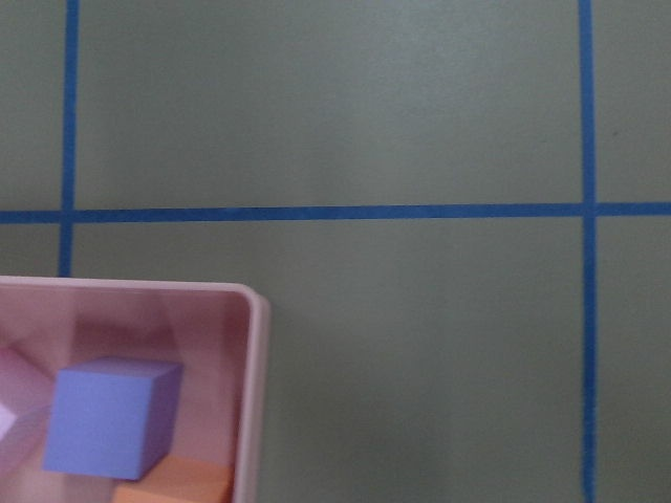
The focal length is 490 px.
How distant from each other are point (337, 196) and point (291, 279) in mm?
72

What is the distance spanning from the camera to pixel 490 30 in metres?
0.375

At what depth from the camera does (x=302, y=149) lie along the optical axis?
0.373 meters

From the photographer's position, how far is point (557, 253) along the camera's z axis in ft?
1.195

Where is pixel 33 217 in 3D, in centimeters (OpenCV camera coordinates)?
(-23.2, -2.6, 37.3)

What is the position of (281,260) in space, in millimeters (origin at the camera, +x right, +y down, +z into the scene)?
(-40, 7, 368)

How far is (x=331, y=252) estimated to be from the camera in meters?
0.368

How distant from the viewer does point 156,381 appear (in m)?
0.308

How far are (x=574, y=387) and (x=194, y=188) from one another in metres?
0.321

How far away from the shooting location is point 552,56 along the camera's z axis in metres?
0.373

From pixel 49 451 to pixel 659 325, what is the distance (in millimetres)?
426

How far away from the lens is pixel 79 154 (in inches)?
14.79

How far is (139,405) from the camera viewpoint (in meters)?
0.298

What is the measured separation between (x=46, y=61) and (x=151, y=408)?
0.927ft

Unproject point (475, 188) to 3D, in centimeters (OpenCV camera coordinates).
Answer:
(10.7, -4.8, 36.8)

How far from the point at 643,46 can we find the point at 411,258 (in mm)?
242

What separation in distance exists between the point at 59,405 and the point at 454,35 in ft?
1.241

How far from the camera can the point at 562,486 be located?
0.355 m
